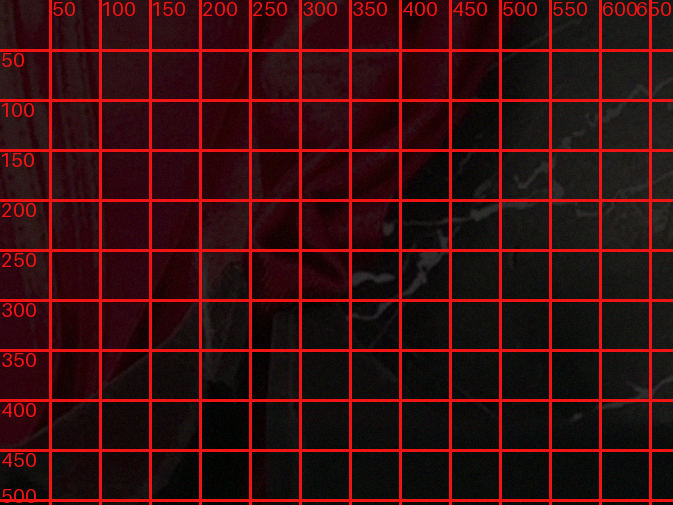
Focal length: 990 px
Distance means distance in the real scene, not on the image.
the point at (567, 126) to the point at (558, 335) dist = 4.1 cm
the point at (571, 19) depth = 19.5 cm
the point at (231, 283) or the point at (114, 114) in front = the point at (231, 283)
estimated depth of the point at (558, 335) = 19.3 cm
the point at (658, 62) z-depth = 19.0 cm
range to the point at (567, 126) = 19.4 cm
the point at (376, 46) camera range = 18.3 cm
